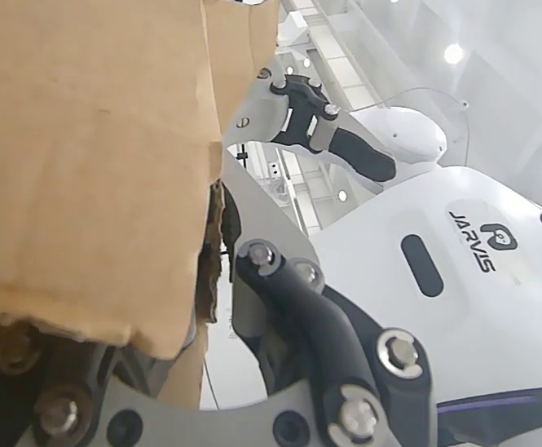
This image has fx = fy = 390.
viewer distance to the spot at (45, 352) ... 67 mm
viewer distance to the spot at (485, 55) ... 4235 mm
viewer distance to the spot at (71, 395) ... 60 mm
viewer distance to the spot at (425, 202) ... 472 mm
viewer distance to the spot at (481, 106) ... 4514 mm
